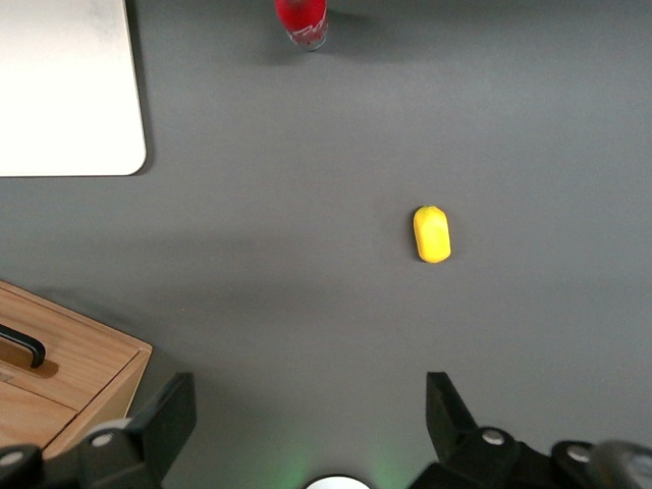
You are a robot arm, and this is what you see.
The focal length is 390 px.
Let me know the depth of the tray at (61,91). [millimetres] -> 523
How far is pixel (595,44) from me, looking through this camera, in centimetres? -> 49.8
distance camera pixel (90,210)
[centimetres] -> 56.8
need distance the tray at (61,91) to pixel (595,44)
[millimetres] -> 703
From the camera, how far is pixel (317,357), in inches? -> 24.8
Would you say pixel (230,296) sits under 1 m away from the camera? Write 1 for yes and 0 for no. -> 1
